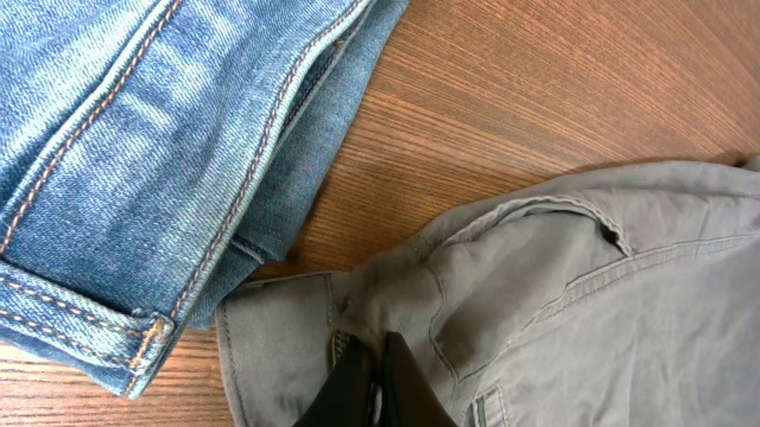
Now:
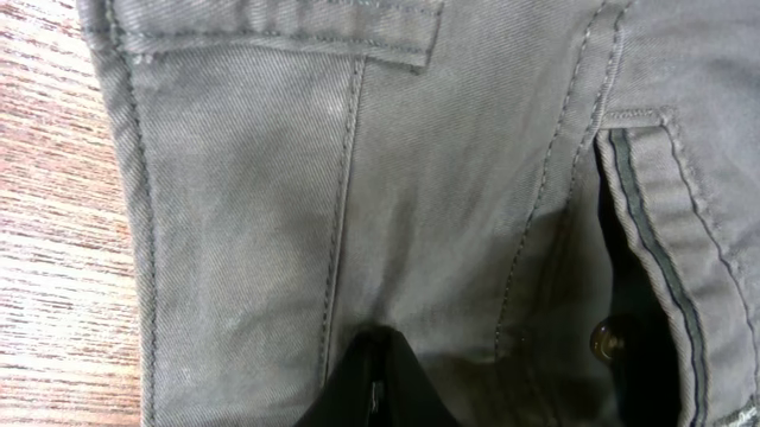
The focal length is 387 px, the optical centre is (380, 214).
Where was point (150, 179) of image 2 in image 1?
out of view
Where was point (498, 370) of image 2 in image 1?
out of view
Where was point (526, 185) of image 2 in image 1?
out of view
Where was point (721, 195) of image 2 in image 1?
[509, 396]
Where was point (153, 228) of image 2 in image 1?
out of view
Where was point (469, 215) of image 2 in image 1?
out of view
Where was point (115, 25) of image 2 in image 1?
out of view
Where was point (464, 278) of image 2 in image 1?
out of view
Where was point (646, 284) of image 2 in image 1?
out of view
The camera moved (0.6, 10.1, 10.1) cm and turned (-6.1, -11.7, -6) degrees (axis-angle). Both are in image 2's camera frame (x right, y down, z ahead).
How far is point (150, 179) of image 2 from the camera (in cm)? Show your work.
Same point in image 1: out of view, so can't triangulate
Estimated depth ≈ 7.7 cm
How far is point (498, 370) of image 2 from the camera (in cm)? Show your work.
Same point in image 1: out of view, so can't triangulate
Estimated depth ≈ 11.3 cm
